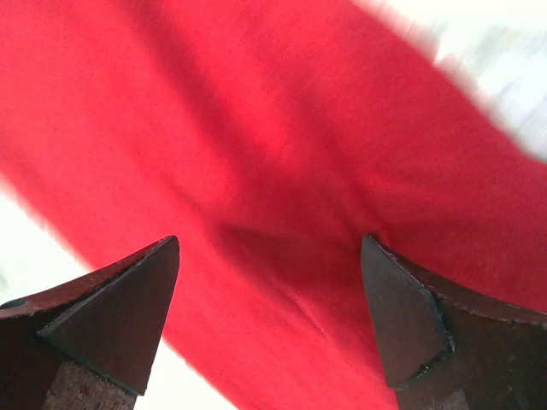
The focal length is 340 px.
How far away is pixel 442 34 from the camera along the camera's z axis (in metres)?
0.113

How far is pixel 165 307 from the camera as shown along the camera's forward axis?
13.1 centimetres

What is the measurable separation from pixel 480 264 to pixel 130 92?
0.180 meters

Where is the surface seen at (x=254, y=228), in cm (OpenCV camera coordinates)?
(-1.3, 1.2, 16.4)

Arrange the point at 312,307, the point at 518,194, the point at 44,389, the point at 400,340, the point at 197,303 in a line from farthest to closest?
the point at 197,303 > the point at 312,307 > the point at 518,194 > the point at 400,340 > the point at 44,389

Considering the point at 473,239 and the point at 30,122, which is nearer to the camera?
the point at 473,239

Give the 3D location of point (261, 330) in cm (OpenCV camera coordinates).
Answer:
(-1.1, 7.3, 19.4)

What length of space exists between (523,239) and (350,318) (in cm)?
8.2

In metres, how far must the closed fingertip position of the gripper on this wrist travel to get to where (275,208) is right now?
0.018

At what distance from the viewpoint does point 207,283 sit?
19.5 centimetres

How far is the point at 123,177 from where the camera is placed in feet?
0.634

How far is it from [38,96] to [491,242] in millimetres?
247

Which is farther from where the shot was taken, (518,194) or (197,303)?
(197,303)

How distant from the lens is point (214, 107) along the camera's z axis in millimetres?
153

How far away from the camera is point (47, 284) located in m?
0.270

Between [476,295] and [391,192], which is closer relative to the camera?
[476,295]

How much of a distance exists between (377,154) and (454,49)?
0.044 meters

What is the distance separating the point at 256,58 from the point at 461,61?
0.076m

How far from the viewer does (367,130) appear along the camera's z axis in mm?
132

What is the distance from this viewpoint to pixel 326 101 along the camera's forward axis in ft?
0.438

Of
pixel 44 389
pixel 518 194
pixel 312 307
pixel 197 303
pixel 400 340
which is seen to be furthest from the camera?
pixel 197 303

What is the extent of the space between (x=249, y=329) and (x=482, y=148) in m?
0.152

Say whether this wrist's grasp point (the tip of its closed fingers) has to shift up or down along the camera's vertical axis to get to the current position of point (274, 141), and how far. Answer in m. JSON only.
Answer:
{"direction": "up", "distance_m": 0.046}

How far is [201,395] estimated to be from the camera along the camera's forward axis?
24.5 centimetres

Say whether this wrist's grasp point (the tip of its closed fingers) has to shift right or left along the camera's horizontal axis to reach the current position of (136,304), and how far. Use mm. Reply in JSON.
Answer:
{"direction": "left", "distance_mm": 40}

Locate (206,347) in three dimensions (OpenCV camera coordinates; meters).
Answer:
(-0.048, 0.093, 0.216)

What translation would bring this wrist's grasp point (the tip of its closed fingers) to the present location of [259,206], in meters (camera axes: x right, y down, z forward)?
(-0.005, -0.017, 0.010)
